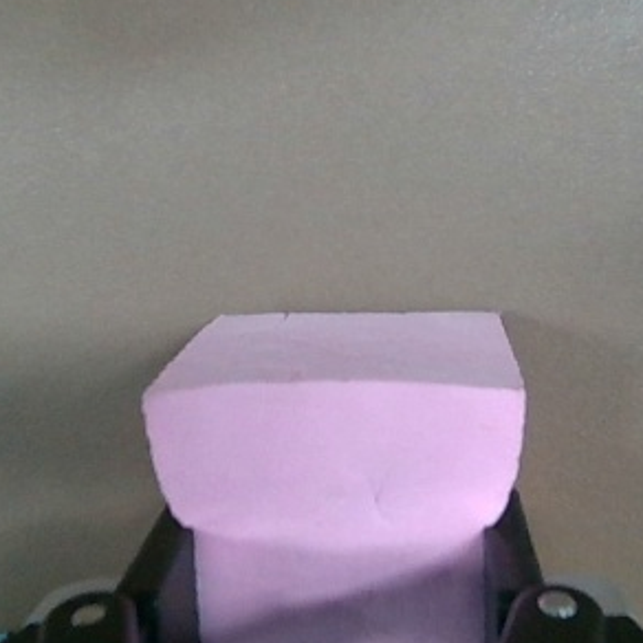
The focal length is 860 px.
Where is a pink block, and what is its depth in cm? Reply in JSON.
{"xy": [335, 452], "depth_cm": 13.3}
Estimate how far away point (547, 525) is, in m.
0.202
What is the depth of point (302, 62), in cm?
19.9
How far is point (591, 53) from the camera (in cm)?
19.5
